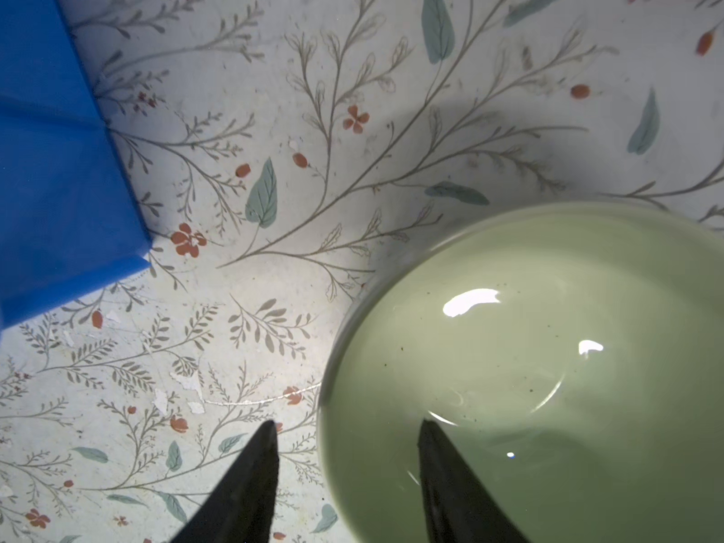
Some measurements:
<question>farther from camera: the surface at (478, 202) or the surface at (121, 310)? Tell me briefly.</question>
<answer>The surface at (121, 310), I'd say.</answer>
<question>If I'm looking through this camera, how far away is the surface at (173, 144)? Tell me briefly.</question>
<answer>152mm or so.</answer>
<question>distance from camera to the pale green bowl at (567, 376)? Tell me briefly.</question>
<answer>Roughly 152mm from the viewpoint.</answer>
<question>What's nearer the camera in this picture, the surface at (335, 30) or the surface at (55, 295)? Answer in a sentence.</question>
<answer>The surface at (55, 295) is closer.</answer>
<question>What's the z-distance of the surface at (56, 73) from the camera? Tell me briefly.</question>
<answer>Looks like 127mm.</answer>
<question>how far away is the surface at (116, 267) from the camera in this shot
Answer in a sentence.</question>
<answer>The camera is 136mm from the surface at (116, 267).</answer>
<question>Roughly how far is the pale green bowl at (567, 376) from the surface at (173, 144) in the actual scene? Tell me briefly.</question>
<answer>About 224mm apart.</answer>
